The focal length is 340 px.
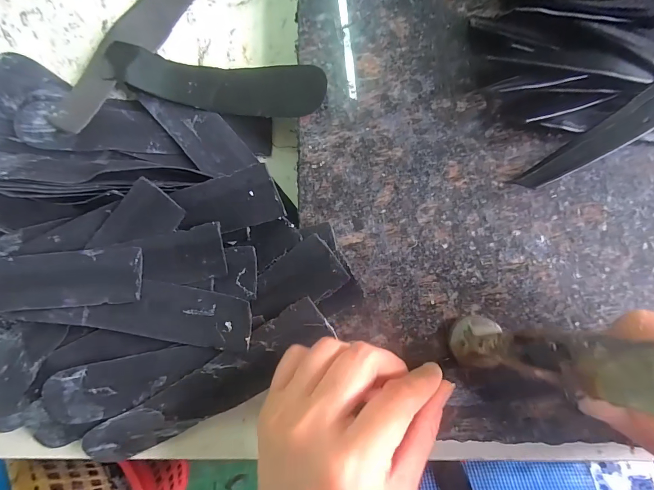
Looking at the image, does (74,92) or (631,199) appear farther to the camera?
(74,92)

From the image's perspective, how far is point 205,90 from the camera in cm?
25.5

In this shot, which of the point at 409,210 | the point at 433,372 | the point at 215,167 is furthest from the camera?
the point at 215,167

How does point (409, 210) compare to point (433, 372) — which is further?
point (409, 210)

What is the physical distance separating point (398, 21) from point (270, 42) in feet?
0.32

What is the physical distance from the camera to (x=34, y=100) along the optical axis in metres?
0.25

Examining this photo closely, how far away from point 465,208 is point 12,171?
30.3cm

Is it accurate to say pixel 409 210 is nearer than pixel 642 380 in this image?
No

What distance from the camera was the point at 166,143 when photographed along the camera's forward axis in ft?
0.82

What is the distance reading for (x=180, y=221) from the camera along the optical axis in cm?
22.2

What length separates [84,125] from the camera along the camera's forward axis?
0.24 meters

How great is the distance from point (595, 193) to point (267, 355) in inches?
8.85

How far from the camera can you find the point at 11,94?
0.25 meters

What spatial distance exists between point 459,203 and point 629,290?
0.362 ft

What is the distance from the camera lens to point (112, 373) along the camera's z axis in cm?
22.4

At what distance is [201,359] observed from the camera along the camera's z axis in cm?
21.5

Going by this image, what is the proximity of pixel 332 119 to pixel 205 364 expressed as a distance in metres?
0.18

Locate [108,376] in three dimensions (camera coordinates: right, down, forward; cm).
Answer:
(-14.2, 8.6, 22.4)

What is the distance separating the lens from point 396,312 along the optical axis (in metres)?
0.21

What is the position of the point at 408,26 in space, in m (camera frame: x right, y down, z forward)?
(0.054, -0.146, 0.229)

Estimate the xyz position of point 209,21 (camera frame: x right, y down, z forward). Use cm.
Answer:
(-9.1, -17.4, 26.7)

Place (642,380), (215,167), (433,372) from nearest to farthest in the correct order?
1. (642,380)
2. (433,372)
3. (215,167)

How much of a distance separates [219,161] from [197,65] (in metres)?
0.08
